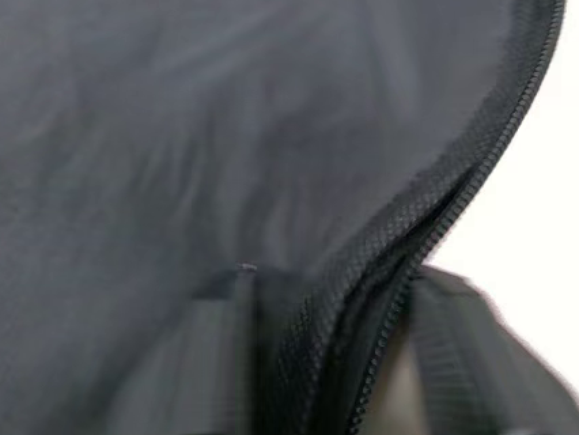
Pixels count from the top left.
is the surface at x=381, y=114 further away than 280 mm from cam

No

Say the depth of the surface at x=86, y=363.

92 mm

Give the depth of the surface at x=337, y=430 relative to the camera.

80 mm

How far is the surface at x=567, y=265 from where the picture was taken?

113 mm

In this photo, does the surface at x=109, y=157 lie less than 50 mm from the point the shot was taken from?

No

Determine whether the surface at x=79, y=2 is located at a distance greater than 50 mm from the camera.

Yes

